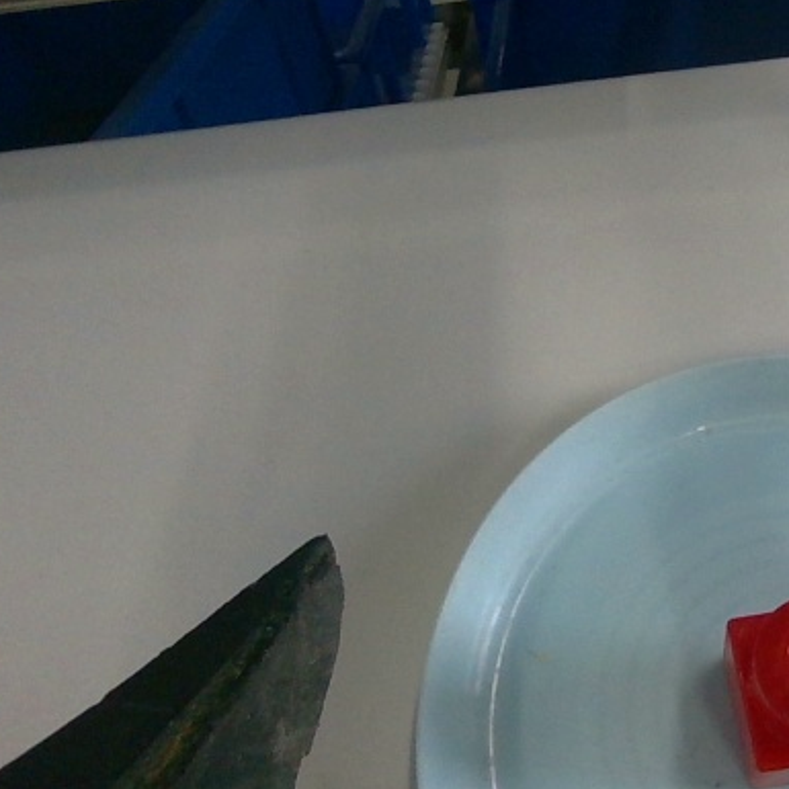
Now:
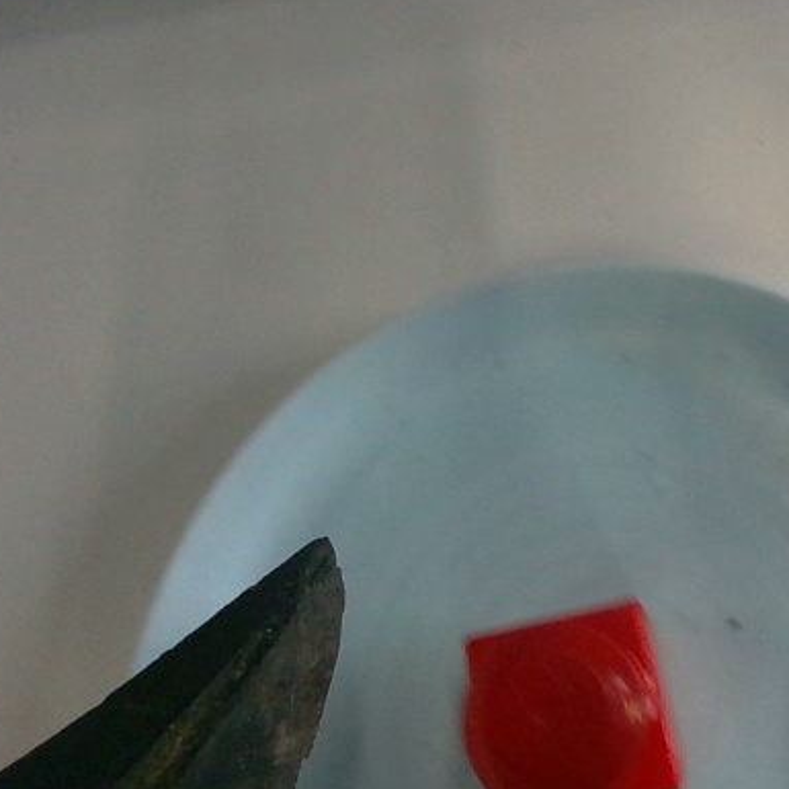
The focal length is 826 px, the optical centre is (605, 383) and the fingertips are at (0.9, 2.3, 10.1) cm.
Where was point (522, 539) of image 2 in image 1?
[732, 572]
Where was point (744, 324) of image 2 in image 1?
out of view
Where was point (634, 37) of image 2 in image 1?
out of view
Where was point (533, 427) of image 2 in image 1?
[738, 482]
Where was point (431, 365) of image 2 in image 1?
[654, 429]
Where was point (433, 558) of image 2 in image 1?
[657, 583]
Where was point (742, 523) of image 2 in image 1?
out of view
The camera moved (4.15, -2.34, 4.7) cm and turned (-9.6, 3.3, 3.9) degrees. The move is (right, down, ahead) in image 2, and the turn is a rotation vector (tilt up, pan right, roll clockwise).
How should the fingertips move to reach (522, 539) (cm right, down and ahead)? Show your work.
Match in image 1: (732, 572)
Lens distortion: small
With the camera's turn undone = (732, 572) rotated by (9.6, -3.3, -3.9) degrees = (689, 423)
Parallax in x = 689 − 522 = 167 px
Pixels from centre = 689 − 605 = 84 px
Depth = (focal length × move right − pixels from centre × move ahead) / parallax = (826 × 4.15 − 84 × 4.7) / 167 = (3427.9 − 394.8) / 167 = 3033.1 / 167 = 18.2 cm
Right of the camera = (x − centre x) × depth / focal length = (522 − 605) × 18.2 / 826 = -1.8 cm
Down from the camera = (y − centre y) × depth / focal length = (539 − 383) × 18.2 / 826 = 3.4 cm
Offset = (right, down, depth) − fingertips = (-1.8, 3.4, 18.2) − (0.9, 2.3, 10.1) = (-2.7, 1.1, 8.1) cm
Would the fingertips close on that exact spot? no
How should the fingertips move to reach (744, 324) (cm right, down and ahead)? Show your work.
Match in image 1: out of view, so can't triangulate
Depth ≈ 18.8 cm
Right of the camera = (x − centre x) × depth / focal length = (744 − 605) × 18.8 / 826 = 3.2 cm
Down from the camera = (y − centre y) × depth / focal length = (324 − 383) × 18.8 / 826 = -1.3 cm
Offset = (right, down, depth) − fingertips = (3.2, -1.3, 18.8) − (0.9, 2.3, 10.1) = (2.3, -3.6, 8.7) cm
Would the fingertips close on that exact spot? no
